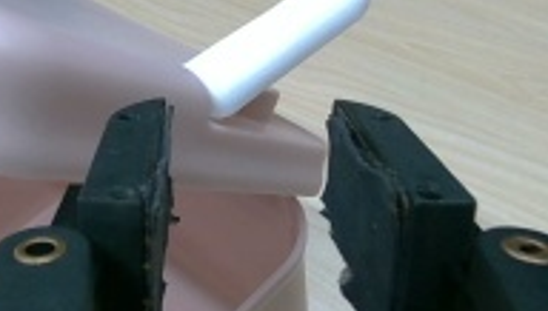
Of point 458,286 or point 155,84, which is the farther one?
point 155,84

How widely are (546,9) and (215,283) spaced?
0.340m

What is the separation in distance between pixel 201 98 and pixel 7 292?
3.60 inches

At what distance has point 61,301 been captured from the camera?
2.42 inches

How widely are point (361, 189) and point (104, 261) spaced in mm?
36

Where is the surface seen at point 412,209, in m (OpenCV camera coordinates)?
(0.016, 0.006, 0.076)

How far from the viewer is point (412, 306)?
80 mm

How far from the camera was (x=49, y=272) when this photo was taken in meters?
0.065

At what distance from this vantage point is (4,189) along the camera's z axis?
1.199 feet

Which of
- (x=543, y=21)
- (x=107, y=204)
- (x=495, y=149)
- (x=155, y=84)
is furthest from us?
(x=543, y=21)

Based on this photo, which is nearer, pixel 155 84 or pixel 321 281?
pixel 155 84

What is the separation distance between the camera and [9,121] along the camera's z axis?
117 millimetres

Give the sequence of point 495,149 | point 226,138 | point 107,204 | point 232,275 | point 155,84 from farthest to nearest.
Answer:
point 495,149, point 232,275, point 226,138, point 155,84, point 107,204

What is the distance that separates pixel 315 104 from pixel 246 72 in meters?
0.293

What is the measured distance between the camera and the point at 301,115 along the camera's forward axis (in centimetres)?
44.4

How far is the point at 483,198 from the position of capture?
0.384 meters

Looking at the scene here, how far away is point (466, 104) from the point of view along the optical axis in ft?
1.436

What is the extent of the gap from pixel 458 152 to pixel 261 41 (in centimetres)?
27.4

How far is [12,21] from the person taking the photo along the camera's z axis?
115mm

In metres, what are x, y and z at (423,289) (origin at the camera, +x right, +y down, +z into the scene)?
(0.018, 0.016, 0.080)

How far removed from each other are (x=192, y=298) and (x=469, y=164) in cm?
18.9

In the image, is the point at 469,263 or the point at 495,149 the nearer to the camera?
the point at 469,263

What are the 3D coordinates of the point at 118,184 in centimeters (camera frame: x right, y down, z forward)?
(-1.9, 0.4, 7.5)
